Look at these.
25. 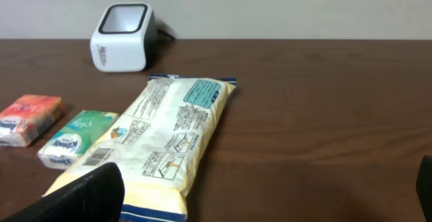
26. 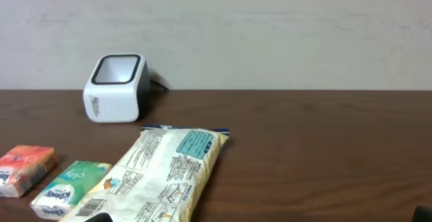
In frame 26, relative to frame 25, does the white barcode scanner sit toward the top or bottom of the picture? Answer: bottom
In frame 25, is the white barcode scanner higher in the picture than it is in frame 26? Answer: yes
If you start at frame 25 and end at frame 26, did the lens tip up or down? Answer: up
